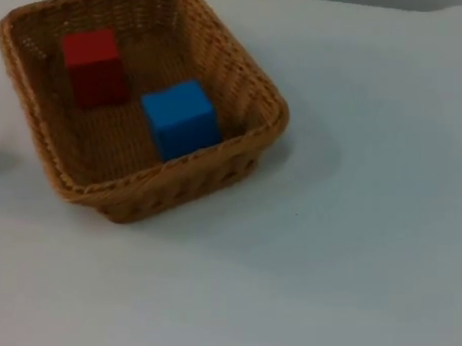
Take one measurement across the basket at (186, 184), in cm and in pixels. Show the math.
True size ≈ 19.6 cm
Opposite edges: (32, 131), (246, 51)
Size in the image = √((246 - 32)² + (131 - 51)²) = 228 px
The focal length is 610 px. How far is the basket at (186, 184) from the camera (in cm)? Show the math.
Depth = focal length · true size / size in the image = 610 · 19.6 / 228 = 52.4 cm
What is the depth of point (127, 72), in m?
0.64
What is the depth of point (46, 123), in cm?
50.5
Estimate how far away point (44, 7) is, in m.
0.61
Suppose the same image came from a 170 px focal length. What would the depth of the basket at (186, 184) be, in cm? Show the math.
Depth = focal length · true size / size in the image = 170 · 19.6 / 228 = 14.6 cm
